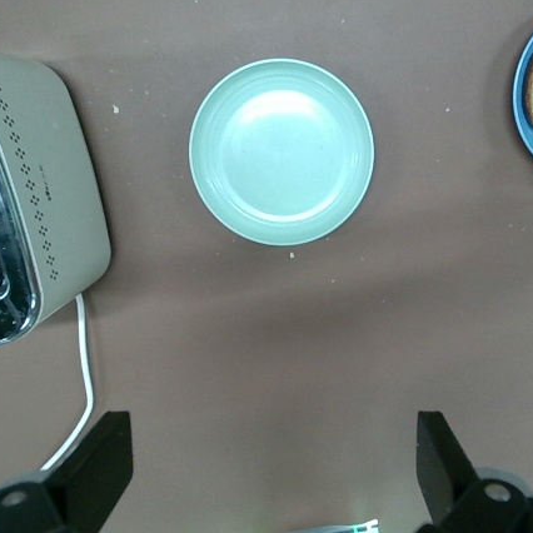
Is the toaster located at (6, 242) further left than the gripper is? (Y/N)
Y
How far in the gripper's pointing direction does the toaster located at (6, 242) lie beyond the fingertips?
0.216 m
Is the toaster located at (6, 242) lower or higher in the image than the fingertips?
higher
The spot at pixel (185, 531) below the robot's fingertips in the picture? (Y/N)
Y
